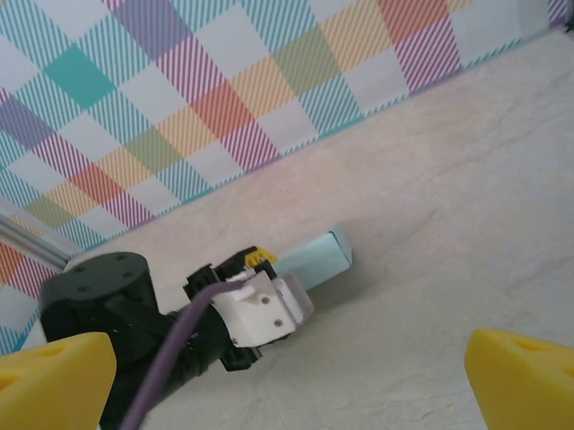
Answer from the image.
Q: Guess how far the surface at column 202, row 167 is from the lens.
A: Roughly 73.4 cm.
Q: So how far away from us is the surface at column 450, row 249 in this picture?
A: Approximately 37.6 cm.
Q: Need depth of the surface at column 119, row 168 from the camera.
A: Approximately 74.0 cm.
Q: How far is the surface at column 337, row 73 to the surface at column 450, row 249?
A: Just about 35.9 cm.
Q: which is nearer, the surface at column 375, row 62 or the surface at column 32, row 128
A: It's the surface at column 375, row 62.
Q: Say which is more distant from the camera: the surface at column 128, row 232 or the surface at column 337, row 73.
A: I'd go with the surface at column 128, row 232.
